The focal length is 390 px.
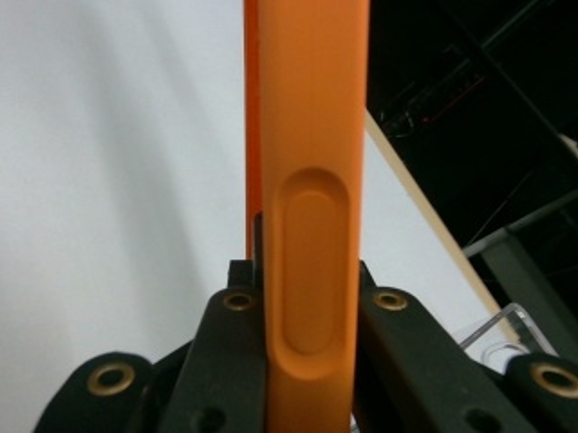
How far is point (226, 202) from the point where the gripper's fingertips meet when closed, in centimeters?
16.1

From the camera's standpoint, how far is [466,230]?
1.843m

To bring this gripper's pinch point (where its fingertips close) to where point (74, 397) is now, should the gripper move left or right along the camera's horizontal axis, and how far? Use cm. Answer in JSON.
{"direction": "left", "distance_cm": 3.0}

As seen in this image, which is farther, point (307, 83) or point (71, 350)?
point (71, 350)

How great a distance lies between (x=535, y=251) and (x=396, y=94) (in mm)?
846

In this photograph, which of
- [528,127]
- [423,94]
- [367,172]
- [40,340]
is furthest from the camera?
[423,94]

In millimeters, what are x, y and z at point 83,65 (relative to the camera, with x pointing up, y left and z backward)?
(102, 138, -253)

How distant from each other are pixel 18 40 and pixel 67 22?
48 mm

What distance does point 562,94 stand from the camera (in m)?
1.448

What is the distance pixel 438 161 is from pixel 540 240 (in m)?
0.529

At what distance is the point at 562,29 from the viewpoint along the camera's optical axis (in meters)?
1.663

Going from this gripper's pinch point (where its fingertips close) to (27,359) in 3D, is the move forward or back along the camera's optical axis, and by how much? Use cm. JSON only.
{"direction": "forward", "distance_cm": 3.1}

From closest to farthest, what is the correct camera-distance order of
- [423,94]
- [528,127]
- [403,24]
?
[528,127] → [403,24] → [423,94]

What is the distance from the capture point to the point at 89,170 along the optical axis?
211 mm

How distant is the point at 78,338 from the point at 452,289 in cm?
34.9

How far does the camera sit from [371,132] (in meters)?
0.571

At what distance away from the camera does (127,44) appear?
29.6 centimetres

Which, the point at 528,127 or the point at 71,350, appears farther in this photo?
the point at 528,127

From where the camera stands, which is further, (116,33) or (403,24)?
(403,24)

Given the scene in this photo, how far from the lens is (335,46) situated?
47 millimetres

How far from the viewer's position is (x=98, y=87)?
0.250 metres

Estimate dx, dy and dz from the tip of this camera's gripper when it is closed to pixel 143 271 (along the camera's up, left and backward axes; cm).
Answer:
(-2.2, 7.5, -8.4)

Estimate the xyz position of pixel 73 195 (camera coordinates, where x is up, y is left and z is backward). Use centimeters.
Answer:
(1.1, 11.2, -19.5)

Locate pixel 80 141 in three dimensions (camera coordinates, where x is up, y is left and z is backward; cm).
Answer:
(4.3, 12.0, -21.7)

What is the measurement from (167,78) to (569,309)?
1.833m

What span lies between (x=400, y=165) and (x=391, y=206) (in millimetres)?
167

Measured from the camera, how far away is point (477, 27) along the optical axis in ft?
5.840
